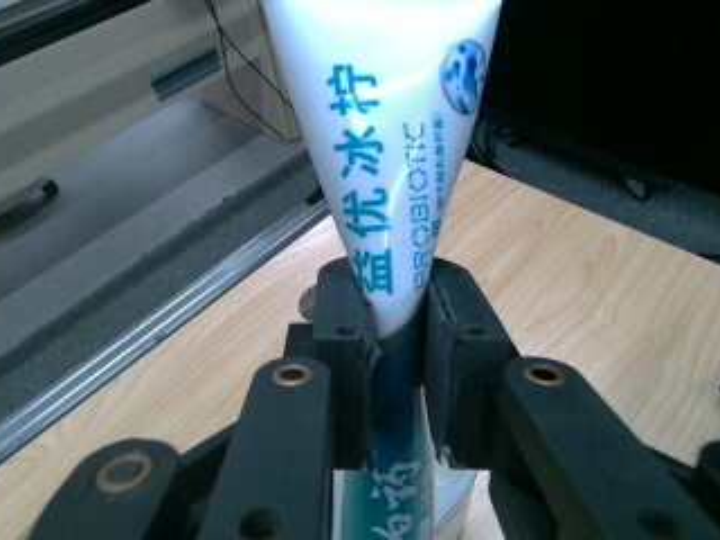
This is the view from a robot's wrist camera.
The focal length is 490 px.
Tell me how far into the scene point (158,138) sits, measured from the camera. Roughly is fine.
186cm
Range to point (239,167)? Roughly is fine.
167cm
Which object, point (435,160) or point (633,176), has more distance to the camera?
Point (633,176)
Find the distance between point (358,149) and the camera. Roughly is fine.
8cm
What is the true 3D distance from point (435,160) to point (358,363)? Roughly is fine.
3cm
Camera-to-point (394,30) range? Roughly is fine.
7cm
depth of point (358,363)
Roughly is fine.
8cm
